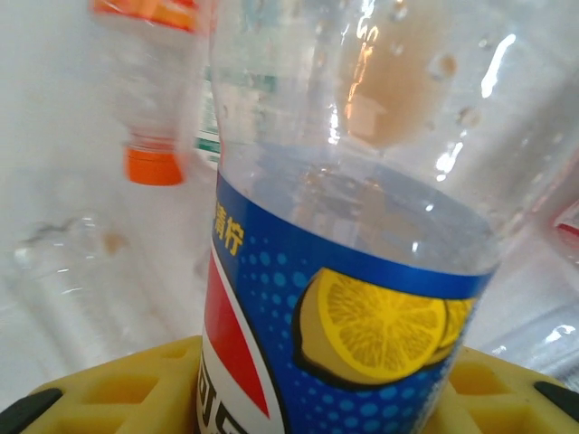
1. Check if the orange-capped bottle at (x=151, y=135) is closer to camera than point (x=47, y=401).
Nope.
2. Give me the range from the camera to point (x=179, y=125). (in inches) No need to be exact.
Approximately 6 inches.
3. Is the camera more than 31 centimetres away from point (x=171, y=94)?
Nope.
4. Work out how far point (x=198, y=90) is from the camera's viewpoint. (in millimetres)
Approximately 144 millimetres.
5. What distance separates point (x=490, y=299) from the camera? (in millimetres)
Approximately 171 millimetres.
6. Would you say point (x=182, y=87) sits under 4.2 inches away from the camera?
Nope.
